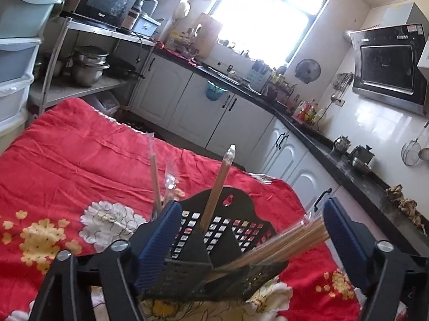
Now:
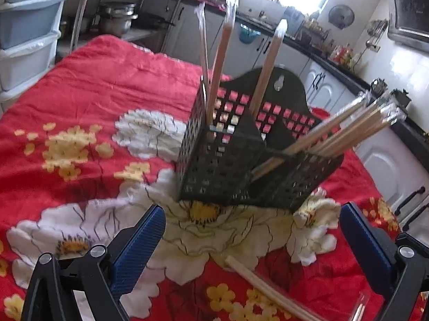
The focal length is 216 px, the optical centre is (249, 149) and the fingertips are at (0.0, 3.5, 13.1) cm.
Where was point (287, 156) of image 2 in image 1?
[233, 271]
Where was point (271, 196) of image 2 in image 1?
[223, 291]
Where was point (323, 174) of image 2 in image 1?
[272, 272]
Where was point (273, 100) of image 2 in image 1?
[223, 215]
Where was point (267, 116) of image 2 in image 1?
[218, 226]
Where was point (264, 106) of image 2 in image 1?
[214, 220]
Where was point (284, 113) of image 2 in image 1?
[233, 222]
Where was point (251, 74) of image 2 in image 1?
[201, 195]
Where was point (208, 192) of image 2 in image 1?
[167, 293]
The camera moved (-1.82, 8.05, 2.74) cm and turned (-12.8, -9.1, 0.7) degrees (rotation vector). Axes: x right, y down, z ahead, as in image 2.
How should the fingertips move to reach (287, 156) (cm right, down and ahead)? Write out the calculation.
Match in image 1: (233, 271)
Lens distortion: too large to triangulate
Depth by eye ≈ 21.7 cm
Right of the camera = (x - centre x) · depth / focal length = (287 - 249) · 21.7 / 216 = 3.8 cm
Down from the camera = (y - centre y) · depth / focal length = (156 - 149) · 21.7 / 216 = 0.7 cm
Offset = (right, down, depth) - fingertips = (3.8, 0.7, 21.7) - (0.0, 3.5, 13.1) = (3.8, -2.8, 8.6) cm
If I closed now, would that point be between the fingertips? no
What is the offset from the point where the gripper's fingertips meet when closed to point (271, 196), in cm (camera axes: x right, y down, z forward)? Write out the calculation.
Match in image 1: (223, 291)
Lens distortion: too large to triangulate
Depth by eye ≈ 25.7 cm
Right of the camera = (x - centre x) · depth / focal length = (271 - 249) · 25.7 / 216 = 2.6 cm
Down from the camera = (y - centre y) · depth / focal length = (196 - 149) · 25.7 / 216 = 5.6 cm
Offset = (right, down, depth) - fingertips = (2.6, 5.6, 25.7) - (0.0, 3.5, 13.1) = (2.6, 2.1, 12.6) cm
If I closed now, would that point be between the fingertips? no
